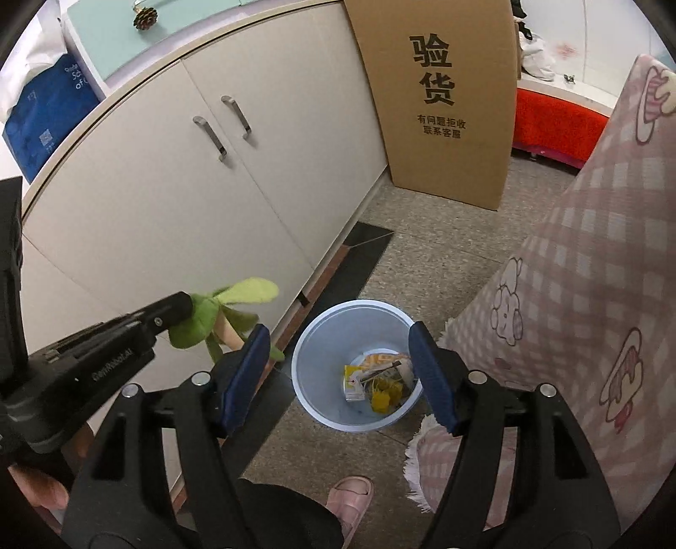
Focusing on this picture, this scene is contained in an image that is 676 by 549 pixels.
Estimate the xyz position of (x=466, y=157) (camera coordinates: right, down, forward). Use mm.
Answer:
(402, -324, 709)

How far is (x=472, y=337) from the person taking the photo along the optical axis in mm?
281

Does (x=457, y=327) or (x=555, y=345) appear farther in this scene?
(x=457, y=327)

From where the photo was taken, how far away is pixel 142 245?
34.5cm

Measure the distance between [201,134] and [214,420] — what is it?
45.8cm

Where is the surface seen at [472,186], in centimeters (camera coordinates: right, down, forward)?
(45.4, -25.0, 78.3)

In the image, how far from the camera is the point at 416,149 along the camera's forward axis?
0.798 meters

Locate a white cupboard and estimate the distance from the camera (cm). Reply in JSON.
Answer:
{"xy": [178, 202], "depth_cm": 38.2}

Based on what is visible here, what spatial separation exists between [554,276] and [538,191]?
98.5cm

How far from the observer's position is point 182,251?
41.8 centimetres

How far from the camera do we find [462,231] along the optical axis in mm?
807

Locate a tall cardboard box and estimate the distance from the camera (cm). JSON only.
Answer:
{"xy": [439, 106], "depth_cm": 61.8}

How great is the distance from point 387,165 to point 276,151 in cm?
59.3

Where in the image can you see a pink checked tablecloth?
(592, 295)

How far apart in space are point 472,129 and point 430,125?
0.133 m

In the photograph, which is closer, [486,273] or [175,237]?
[175,237]

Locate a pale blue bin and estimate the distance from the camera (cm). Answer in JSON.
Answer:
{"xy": [305, 351], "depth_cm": 48.0}

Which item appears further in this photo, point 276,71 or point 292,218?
point 292,218

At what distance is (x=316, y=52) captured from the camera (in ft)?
1.614

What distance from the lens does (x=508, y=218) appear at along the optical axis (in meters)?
0.774

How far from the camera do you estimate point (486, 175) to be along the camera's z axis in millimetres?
716
